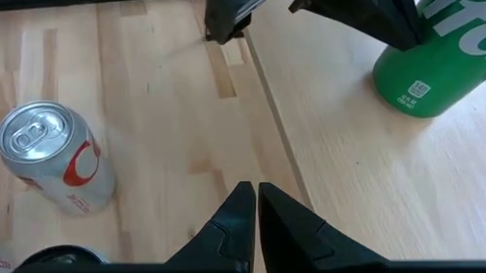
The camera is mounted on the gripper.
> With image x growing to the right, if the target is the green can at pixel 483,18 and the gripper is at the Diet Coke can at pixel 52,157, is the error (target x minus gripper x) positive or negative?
positive
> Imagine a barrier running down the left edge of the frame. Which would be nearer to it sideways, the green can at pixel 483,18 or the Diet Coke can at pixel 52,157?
the Diet Coke can
